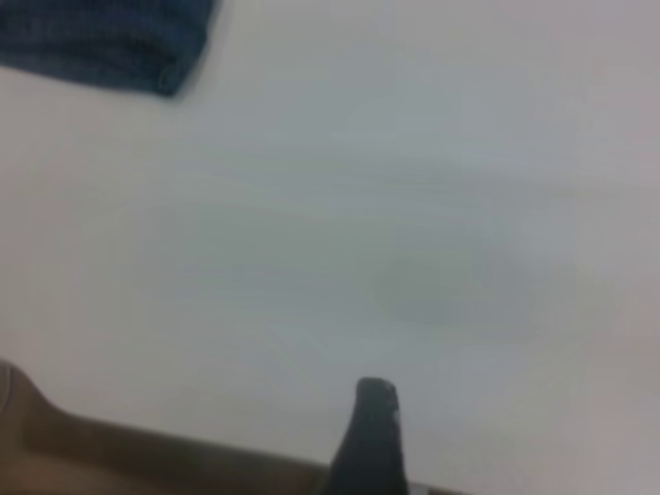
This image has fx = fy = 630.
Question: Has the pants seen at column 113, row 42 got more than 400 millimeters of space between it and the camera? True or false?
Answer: True

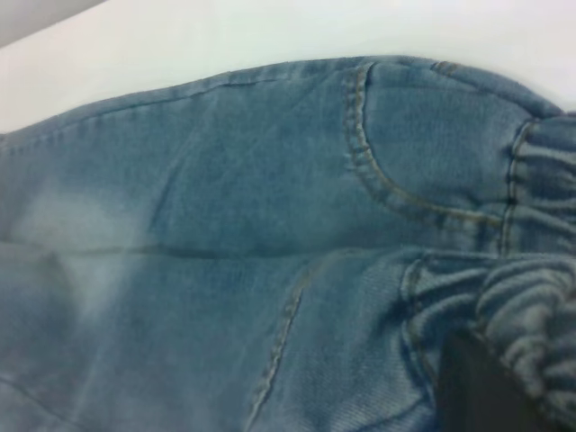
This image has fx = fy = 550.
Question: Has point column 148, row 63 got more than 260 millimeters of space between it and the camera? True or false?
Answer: True

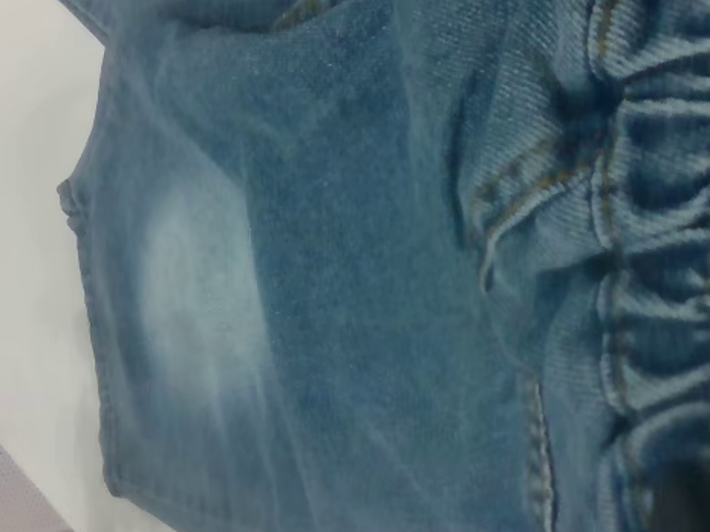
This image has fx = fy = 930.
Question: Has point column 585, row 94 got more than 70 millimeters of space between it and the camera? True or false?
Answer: True

